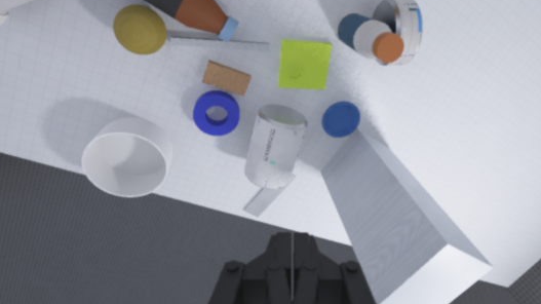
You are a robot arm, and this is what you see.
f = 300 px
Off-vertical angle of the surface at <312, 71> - 90 deg
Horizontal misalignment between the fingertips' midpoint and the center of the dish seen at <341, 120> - 16.9 cm
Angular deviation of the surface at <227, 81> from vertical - 90 deg
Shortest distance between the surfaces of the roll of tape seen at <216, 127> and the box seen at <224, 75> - 0.6 cm
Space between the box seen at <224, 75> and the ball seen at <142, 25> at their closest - 5.7 cm
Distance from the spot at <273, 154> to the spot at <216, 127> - 9.7 cm
